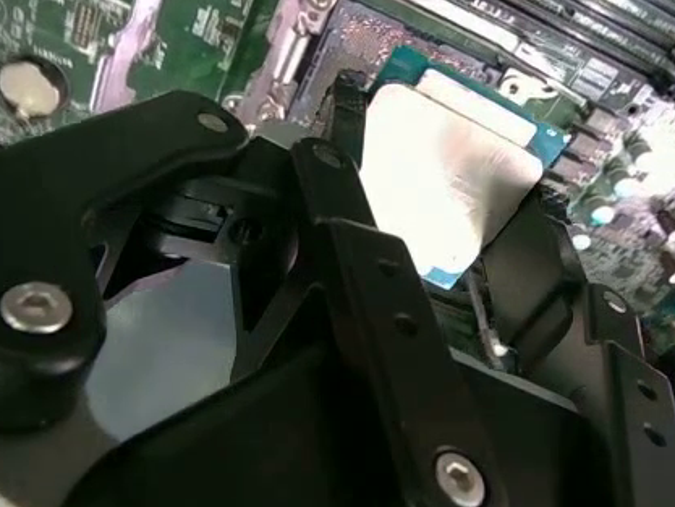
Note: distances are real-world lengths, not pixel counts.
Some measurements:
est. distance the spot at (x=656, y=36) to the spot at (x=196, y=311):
18.5 centimeters.
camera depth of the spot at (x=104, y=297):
9.7 centimeters.
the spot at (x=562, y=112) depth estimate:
21.7 centimeters.
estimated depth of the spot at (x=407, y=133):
14.0 centimeters.
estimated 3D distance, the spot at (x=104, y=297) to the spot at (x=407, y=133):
7.3 centimeters.
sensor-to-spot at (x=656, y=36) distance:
19.5 centimeters.
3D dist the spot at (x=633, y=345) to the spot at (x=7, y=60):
21.6 centimeters.
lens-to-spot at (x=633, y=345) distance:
10.6 centimeters.
